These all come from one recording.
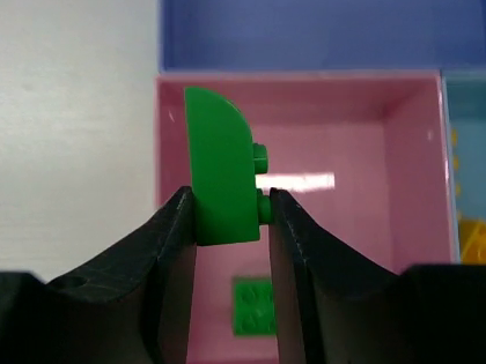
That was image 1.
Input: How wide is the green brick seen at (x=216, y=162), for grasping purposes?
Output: Somewhere near 0.9 inches.
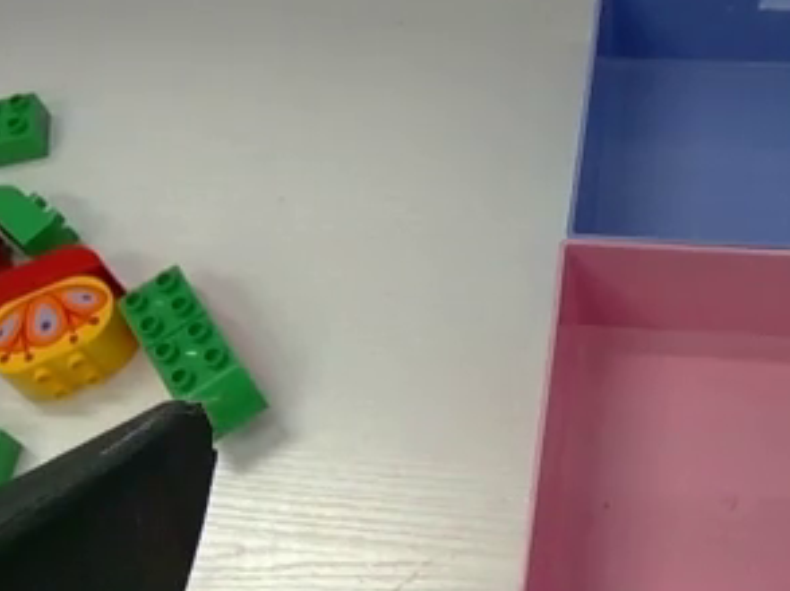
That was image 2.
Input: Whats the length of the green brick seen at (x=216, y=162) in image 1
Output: It's 1.7 inches long.
